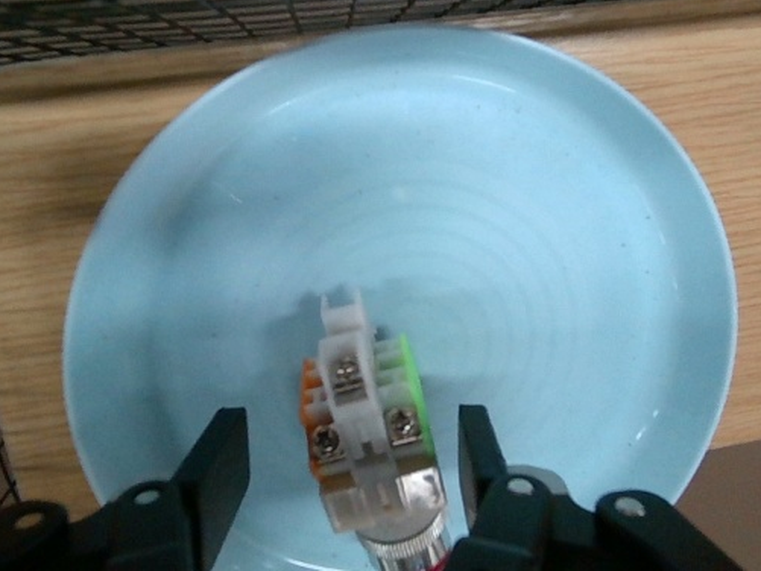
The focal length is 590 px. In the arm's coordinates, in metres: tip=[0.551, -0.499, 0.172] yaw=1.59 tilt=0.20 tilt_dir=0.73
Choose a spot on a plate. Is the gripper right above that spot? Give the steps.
Plate: at (508, 207)
Where the gripper would land: (353, 435)
Error right in the image ≈ 0.048 m
Error up in the image ≈ 0.059 m
Image right, in the arm's axes = (cos(yaw), sin(yaw)) = (cos(1.59), sin(1.59)) = (-0.019, 1.000)
Image up, in the arm's axes = (-sin(yaw), cos(yaw)) = (-1.000, -0.019)
Move = error right × image right + error up × image up = 0.048 × (-0.019, 1.000) + 0.059 × (-1.000, -0.019) = (-0.060, 0.047) m
New position = tip + move = (0.551, -0.499) + (-0.060, 0.047) = (0.491, -0.452) m
Length of the move = √((-0.060)² + 0.047²) = 0.076 m
Lined up (within 0.02 m)? 0.076 ≥ 0.02, so no
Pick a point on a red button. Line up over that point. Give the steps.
Red button: at (363, 429)
Where the gripper would land: (353, 435)
Error right in the image ≈ 0.001 m
Error up in the image ≈ 0.013 m
Image right, in the arm's axes = (cos(yaw), sin(yaw)) = (cos(1.59), sin(1.59)) = (-0.019, 1.000)
Image up, in the arm's axes = (-sin(yaw), cos(yaw)) = (-1.000, -0.019)
Move = error right × image right + error up × image up = 0.001 × (-0.019, 1.000) + 0.013 × (-1.000, -0.019) = (-0.013, 0.001) m
New position = tip + move = (0.551, -0.499) + (-0.013, 0.001) = (0.538, -0.498) m
Length of the move = √((-0.013)² + 0.001²) = 0.013 m
Lined up before the move (within 0.02 m)? 0.013 < 0.02, so yes
